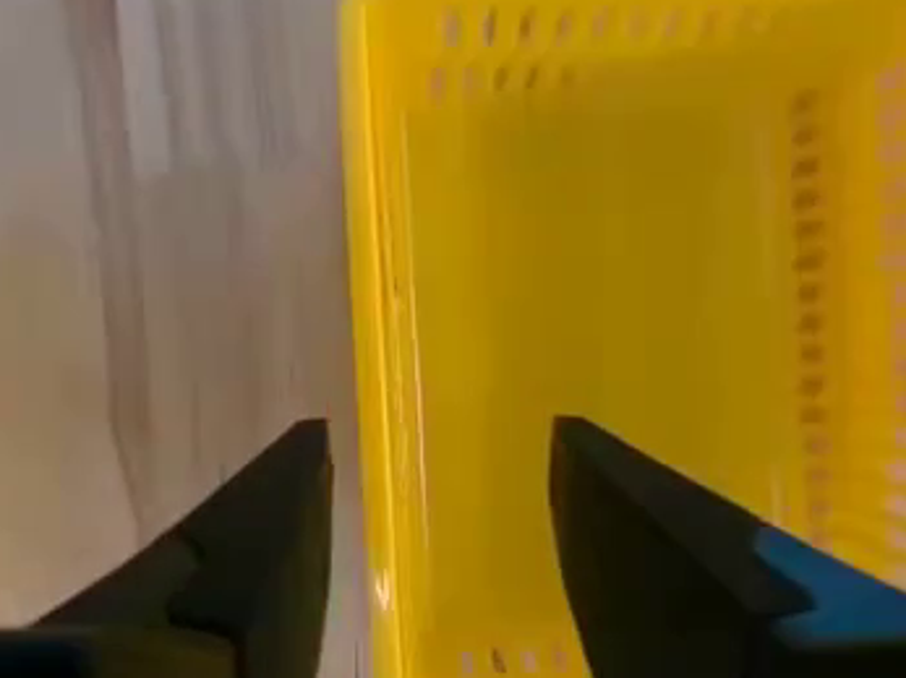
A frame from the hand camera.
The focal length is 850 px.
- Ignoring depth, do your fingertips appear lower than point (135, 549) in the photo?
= no
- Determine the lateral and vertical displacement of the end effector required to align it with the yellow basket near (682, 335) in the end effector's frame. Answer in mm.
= right 67, down 21
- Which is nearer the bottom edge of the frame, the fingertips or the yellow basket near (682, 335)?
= the fingertips
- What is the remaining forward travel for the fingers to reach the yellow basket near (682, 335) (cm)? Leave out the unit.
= 9.3
